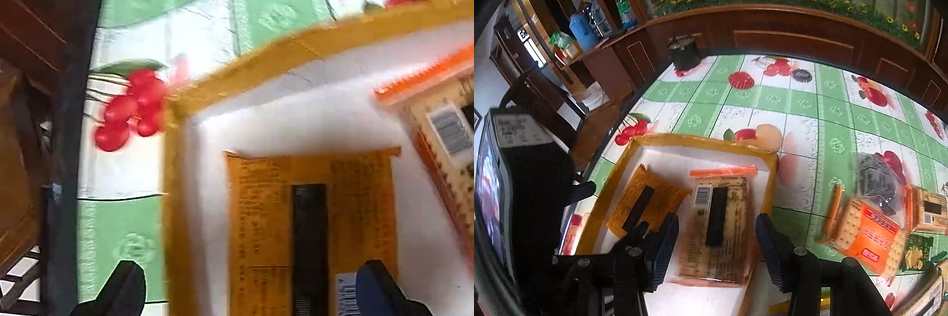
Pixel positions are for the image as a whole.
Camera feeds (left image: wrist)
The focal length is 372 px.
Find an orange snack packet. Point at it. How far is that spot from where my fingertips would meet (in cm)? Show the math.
Where the fingertips would meet: at (248, 265), depth ≈ 13.1 cm
Orange snack packet: at (268, 244), depth ≈ 14.1 cm
Ahead = object depth − fingertip depth = 14.1 − 13.1 = 1.0 cm
Right of the fingertips ≈ 0.8 cm
Down from the fingertips ≈ -0.5 cm
Total distance = √(ahead² + right² + down²) = √(1.0² + 0.8² + (-0.5)²) = 1.4 cm
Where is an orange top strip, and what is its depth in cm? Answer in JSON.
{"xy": [438, 71], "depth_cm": 14.2}
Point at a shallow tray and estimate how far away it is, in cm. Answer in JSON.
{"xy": [201, 220], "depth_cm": 17.1}
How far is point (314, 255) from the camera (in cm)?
13.5
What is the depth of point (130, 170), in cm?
19.4
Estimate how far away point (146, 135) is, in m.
0.20
